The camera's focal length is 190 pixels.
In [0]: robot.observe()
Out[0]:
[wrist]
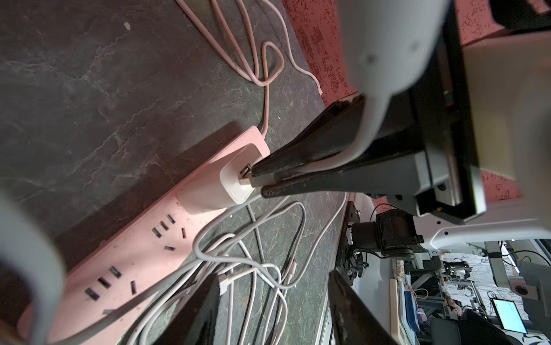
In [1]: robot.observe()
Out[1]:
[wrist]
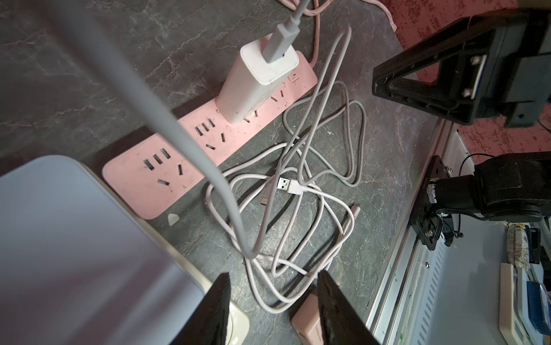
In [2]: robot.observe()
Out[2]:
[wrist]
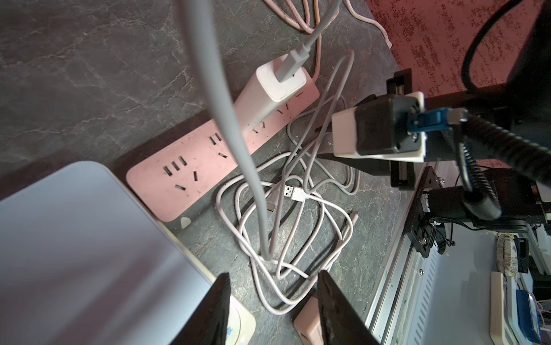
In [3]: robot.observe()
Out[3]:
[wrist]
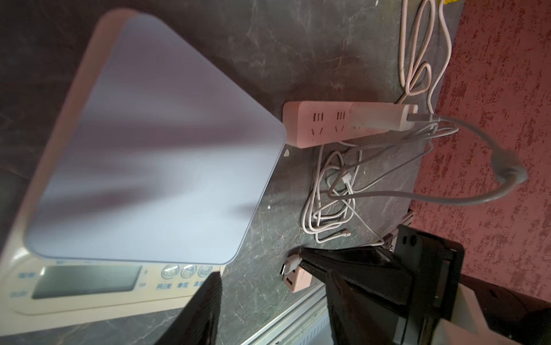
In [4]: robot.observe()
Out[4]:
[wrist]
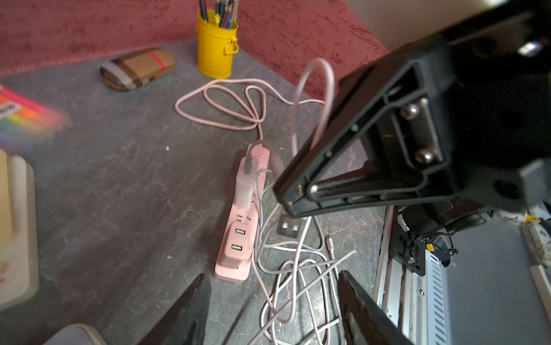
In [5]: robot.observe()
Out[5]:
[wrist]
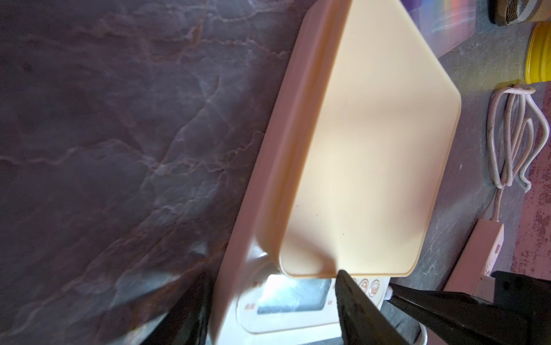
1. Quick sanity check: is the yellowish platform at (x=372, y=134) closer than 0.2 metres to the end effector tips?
Yep.
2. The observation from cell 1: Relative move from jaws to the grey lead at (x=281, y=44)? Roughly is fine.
Right: 0.00 metres, up: 0.10 metres, forward: 0.07 metres.
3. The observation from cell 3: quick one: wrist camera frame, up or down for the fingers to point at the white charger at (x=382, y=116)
Up.
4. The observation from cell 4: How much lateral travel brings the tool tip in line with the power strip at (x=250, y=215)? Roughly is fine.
Left: 0.04 metres.
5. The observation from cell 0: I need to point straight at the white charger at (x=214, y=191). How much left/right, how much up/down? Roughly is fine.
Left: 0.04 metres, up: 0.02 metres.
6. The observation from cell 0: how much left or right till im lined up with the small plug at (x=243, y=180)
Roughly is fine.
Left: 0.02 metres.
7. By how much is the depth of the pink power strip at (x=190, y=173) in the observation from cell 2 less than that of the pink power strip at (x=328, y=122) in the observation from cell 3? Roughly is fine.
0.07 metres.
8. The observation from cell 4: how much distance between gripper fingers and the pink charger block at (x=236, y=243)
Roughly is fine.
About 0.14 metres.
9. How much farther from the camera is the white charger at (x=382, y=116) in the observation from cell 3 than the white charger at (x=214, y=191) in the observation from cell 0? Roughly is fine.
0.09 metres.
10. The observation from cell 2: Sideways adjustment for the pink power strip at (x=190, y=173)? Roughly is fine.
Left: 0.06 metres.
